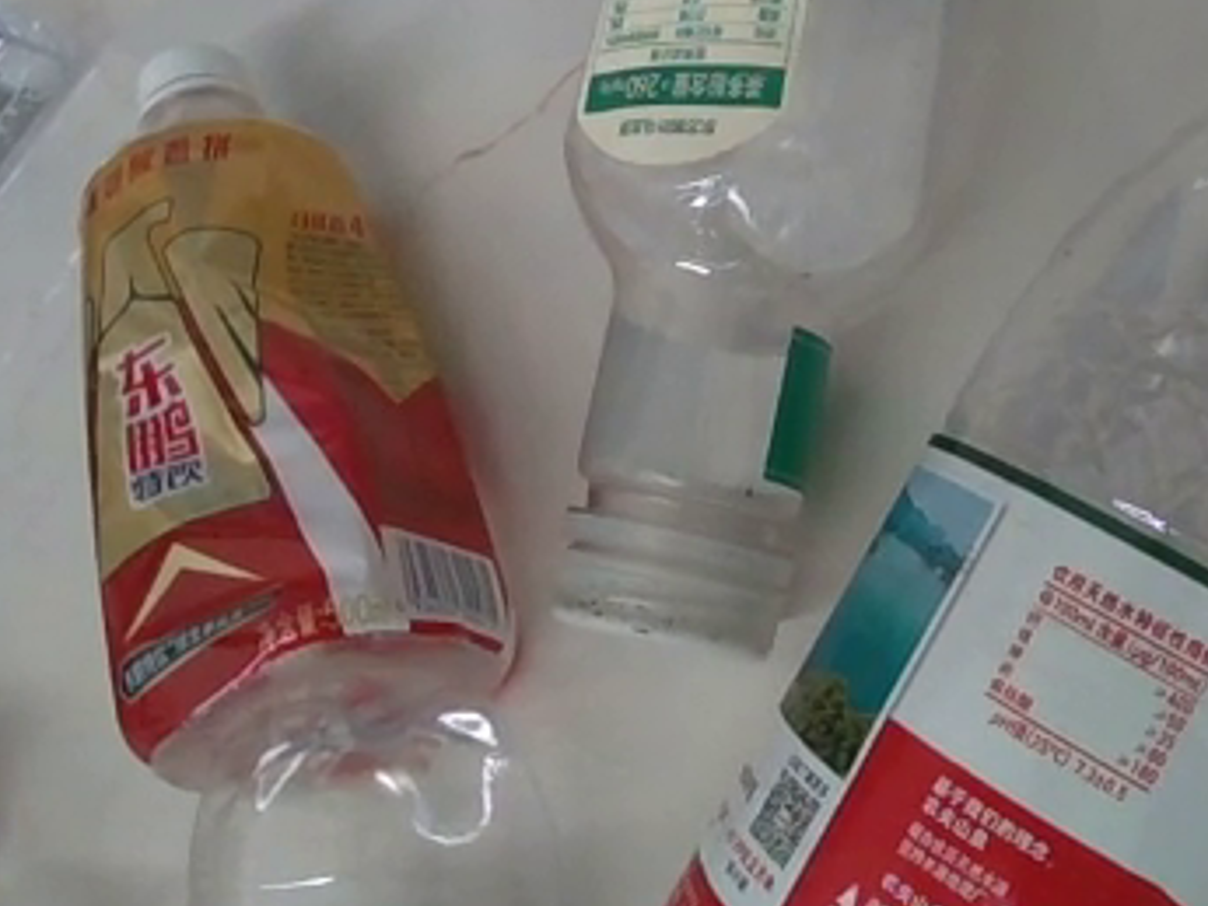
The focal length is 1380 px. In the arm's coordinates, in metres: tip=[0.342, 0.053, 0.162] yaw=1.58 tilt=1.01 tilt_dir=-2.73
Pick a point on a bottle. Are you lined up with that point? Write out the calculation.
Bottle: pixel (971, 890)
Spot straight below the gripper: (1048, 837)
Error right in the image ≈ -0.011 m
Error up in the image ≈ -0.005 m
Image right, in the arm's axes = (cos(yaw), sin(yaw)) = (cos(1.58), sin(1.58)) = (-0.009, 1.000)
Image up, in the arm's axes = (-sin(yaw), cos(yaw)) = (-1.000, -0.009)
Move = error right × image right + error up × image up = -0.011 × (-0.009, 1.000) + (-0.005) × (-1.000, -0.009) = (0.005, -0.011) m
New position = tip + move = (0.342, 0.053) + (0.005, -0.011) = (0.347, 0.042) m
Length of the move = √(0.005² + (-0.011)²) = 0.012 m
Lined up (within 0.02 m)? 0.012 < 0.02, so yes
